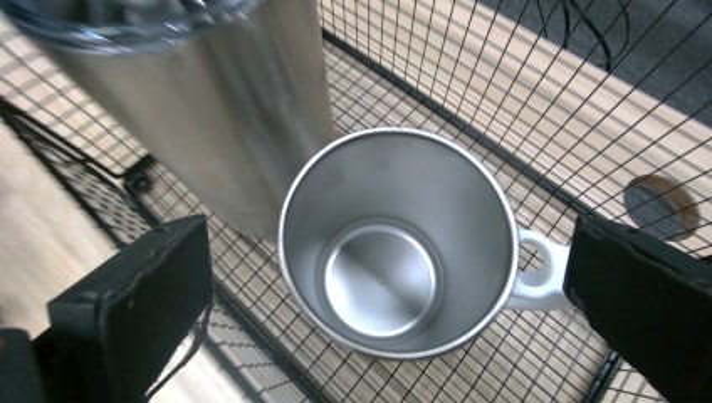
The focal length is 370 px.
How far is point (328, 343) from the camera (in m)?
0.220
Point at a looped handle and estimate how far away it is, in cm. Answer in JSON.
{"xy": [538, 293], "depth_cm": 13.5}
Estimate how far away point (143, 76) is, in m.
0.095
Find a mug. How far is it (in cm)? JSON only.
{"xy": [383, 272], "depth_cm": 23.0}
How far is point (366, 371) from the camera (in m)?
0.213
